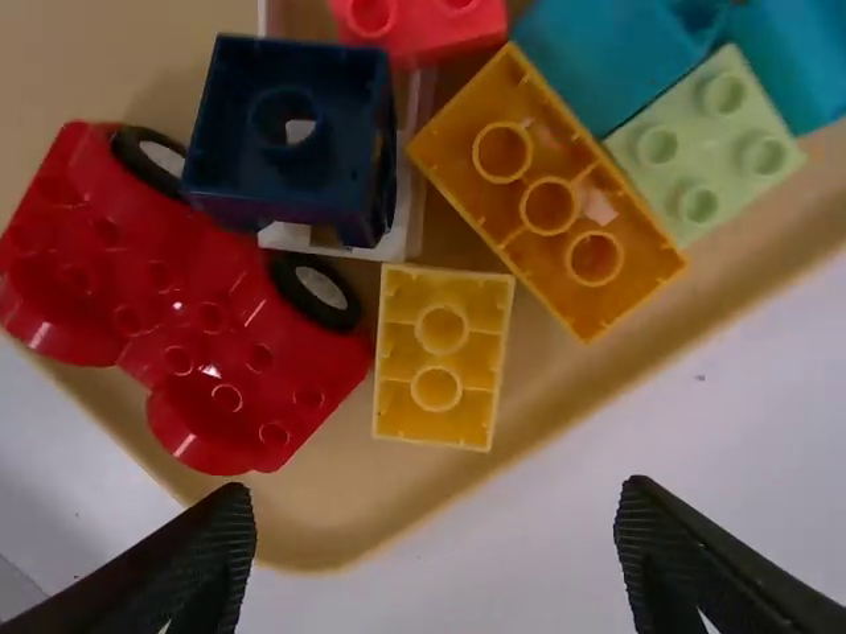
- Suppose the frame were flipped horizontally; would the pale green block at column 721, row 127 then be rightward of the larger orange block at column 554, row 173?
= no
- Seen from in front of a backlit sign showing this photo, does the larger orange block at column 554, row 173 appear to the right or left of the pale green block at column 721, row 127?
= left
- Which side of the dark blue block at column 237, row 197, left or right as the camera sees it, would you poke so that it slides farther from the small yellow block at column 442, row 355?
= right
